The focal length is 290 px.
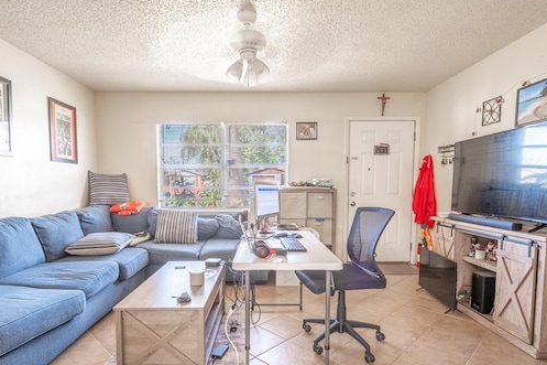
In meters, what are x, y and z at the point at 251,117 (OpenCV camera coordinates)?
(-0.34, -0.92, 4.26)

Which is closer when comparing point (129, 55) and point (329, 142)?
point (129, 55)

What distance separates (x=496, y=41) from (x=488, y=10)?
0.67 m

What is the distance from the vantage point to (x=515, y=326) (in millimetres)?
2240

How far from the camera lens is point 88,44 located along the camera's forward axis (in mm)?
2650

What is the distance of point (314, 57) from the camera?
10.3ft

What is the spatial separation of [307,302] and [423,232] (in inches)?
67.8

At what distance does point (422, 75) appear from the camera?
377cm

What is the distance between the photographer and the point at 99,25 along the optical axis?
2.34 meters

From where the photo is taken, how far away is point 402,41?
2.85 metres

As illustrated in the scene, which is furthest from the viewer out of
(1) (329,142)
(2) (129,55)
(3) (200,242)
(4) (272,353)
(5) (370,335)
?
(1) (329,142)

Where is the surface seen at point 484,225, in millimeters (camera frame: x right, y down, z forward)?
(1714, 366, 2572)

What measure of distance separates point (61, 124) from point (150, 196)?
1.43m

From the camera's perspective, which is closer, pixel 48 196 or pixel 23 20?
pixel 23 20

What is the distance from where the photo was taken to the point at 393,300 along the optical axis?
301 centimetres

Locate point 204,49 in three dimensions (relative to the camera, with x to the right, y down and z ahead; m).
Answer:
(-0.67, -1.25, 2.82)

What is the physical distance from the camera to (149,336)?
1.58m

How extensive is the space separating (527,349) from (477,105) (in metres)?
2.36

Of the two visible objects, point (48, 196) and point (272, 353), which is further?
point (48, 196)

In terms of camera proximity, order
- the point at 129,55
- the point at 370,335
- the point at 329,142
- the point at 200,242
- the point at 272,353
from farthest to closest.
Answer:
1. the point at 329,142
2. the point at 200,242
3. the point at 129,55
4. the point at 370,335
5. the point at 272,353

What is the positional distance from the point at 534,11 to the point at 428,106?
192 centimetres

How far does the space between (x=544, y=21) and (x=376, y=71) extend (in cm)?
134

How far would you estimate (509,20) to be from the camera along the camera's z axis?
102 inches
